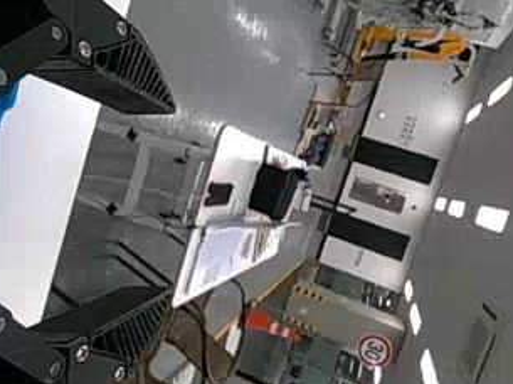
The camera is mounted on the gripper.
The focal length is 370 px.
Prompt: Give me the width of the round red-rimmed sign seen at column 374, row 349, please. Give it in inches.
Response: Something like 16.9 inches.

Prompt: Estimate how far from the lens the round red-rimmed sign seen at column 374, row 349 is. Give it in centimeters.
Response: Somewhere near 470.4 centimeters.

